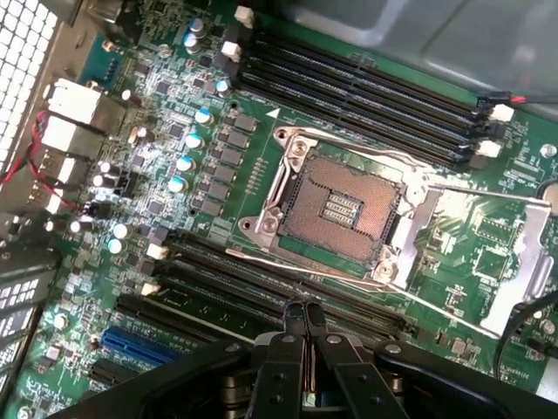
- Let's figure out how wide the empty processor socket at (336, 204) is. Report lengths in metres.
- 0.057m, roughly.
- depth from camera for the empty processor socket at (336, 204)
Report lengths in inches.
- 7.7in from the camera.
